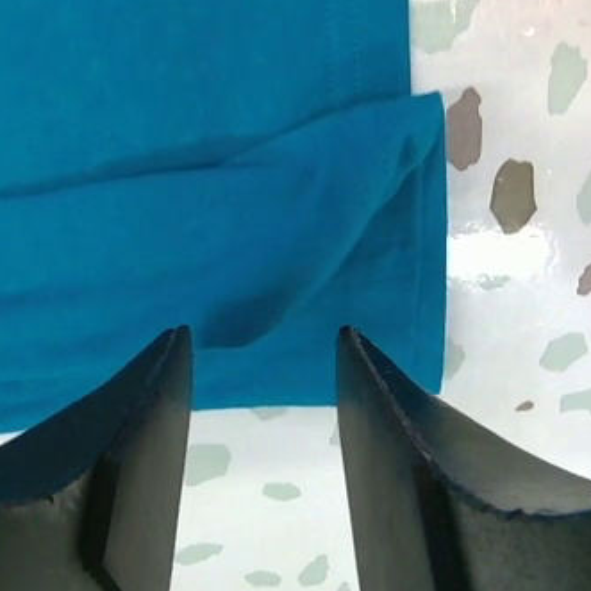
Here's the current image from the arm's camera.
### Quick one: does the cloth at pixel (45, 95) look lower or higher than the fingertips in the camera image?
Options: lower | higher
higher

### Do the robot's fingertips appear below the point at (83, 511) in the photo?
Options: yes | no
no

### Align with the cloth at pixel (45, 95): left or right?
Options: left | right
left

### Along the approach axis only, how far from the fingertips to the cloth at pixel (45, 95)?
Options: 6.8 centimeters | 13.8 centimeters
6.8 centimeters

